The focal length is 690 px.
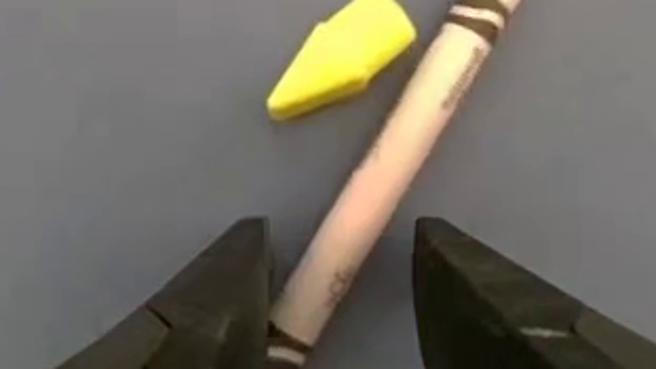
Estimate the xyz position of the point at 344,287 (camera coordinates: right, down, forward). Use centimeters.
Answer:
(0.2, 1.6, 11.0)

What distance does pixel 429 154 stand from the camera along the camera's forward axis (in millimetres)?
116

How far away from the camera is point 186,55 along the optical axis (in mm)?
110

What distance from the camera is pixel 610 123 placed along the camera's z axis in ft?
0.39

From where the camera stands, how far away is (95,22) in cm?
10.7

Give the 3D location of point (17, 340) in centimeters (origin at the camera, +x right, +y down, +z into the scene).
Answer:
(-4.9, 2.5, 10.7)

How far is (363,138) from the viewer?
0.374ft

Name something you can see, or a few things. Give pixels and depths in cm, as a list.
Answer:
- grey-white crayon [395, 154]: 10.8 cm

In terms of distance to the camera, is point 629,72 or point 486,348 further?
point 629,72

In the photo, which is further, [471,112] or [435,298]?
[471,112]

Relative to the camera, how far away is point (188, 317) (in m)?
0.07

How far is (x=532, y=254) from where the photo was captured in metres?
0.12

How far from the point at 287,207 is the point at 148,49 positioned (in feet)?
0.11

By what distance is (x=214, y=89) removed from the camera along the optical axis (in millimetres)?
110

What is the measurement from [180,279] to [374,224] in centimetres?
3.7

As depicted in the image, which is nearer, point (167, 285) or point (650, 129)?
point (167, 285)

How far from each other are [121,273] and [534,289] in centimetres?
6.3

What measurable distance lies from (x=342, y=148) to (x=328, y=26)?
0.02 m
